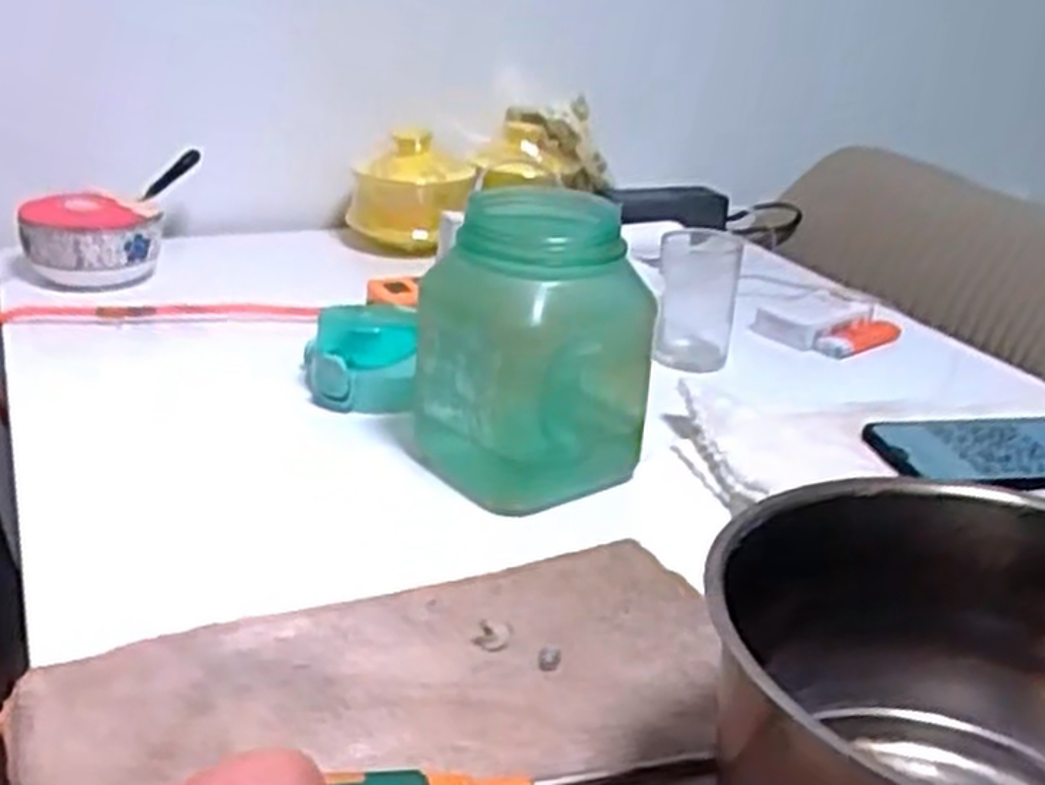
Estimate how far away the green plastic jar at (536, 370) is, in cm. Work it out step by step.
Edge pixels: (534, 186), (534, 512)
Real span ≈ 17.7 cm
Span in the image = 512 - 186 = 326 px
Focal length ≈ 1110 px
Distance from the camera = focal length * real span / span in the image = 1110 * 17.7 / 326 = 60.3 cm
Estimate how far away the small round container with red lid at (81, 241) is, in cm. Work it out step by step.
Edge pixels: (18, 240), (162, 240)
Real span ≈ 11.2 cm
Span in the image = 162 - 18 = 144 px
Distance from the camera = focal length * real span / span in the image = 1110 * 11.2 / 144 = 86.3 cm
